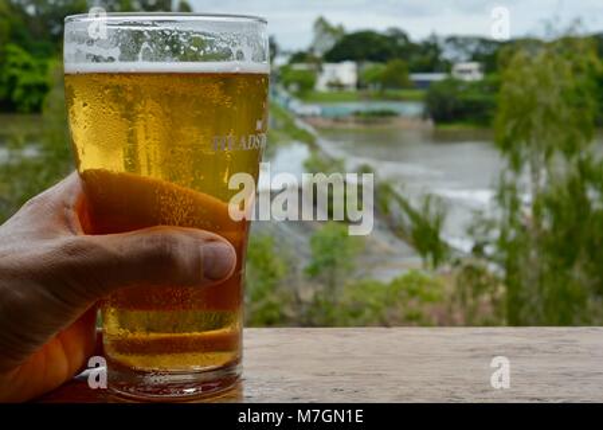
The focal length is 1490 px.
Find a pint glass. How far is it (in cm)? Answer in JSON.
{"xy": [167, 178], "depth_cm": 57.1}
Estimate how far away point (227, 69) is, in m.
0.580
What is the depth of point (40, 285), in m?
0.553
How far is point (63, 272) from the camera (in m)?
0.551
